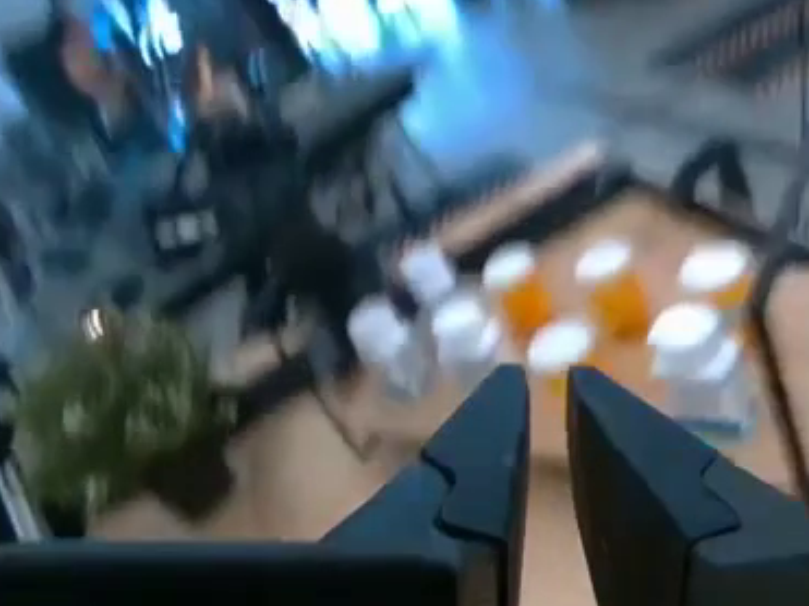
Of the white cap at pixel x=716, y=264 and the bottle at pixel x=696, y=362, the shallower in depth is the bottle.
Based on the photo, the length of the bottle at pixel x=696, y=362 is estimated at 9.4 centimeters.
Width-wise, the bottle at pixel x=696, y=362 comes in at 5.0 centimeters.
